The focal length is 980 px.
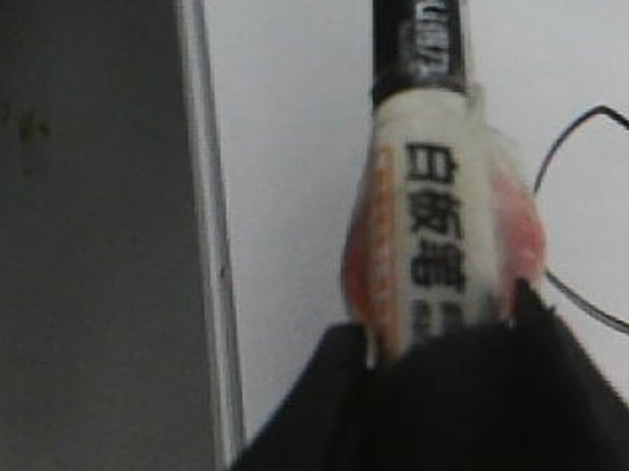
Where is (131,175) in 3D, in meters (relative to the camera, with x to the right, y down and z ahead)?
(-0.204, -0.069, 1.141)

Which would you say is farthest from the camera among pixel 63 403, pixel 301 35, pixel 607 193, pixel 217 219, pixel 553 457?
pixel 63 403

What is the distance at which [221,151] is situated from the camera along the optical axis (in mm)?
433

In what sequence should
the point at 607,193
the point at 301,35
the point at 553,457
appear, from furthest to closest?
the point at 301,35 > the point at 607,193 > the point at 553,457

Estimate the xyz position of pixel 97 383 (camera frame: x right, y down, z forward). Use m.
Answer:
(-0.224, 0.152, 1.098)

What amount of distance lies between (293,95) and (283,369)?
0.358 feet

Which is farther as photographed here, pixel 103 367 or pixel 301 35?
pixel 103 367

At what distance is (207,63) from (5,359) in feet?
2.372

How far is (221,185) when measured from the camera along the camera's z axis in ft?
1.419

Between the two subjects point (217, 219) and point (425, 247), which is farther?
point (217, 219)

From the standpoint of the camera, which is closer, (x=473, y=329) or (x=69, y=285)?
(x=473, y=329)

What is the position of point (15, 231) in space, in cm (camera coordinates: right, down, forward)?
(-31.6, -0.7, 110.8)

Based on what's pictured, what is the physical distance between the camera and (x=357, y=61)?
37.5 centimetres

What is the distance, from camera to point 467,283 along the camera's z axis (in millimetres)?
121

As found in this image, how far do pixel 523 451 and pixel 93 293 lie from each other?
106.0 cm

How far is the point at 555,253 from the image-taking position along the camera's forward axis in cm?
30.8

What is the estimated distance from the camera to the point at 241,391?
41.8 cm

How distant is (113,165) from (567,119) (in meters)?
0.889

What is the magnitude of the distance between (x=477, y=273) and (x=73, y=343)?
102.0 centimetres

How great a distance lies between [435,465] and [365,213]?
5.0cm

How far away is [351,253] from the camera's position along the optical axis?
5.24 inches

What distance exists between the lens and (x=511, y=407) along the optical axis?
91mm

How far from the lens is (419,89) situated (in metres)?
0.135
